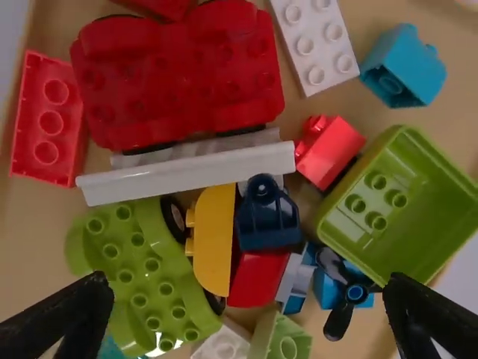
Compared with the jaws, the green box at (x=400, y=213) is off to the right.
The approach-axis offset between the TCP and the green box at (x=400, y=213) is 0.068 m.
The side of the gripper that the yellow block at (x=211, y=216) is on is the left.
From the viewpoint of this photo, the yellow block at (x=211, y=216) is 0.146 m away.
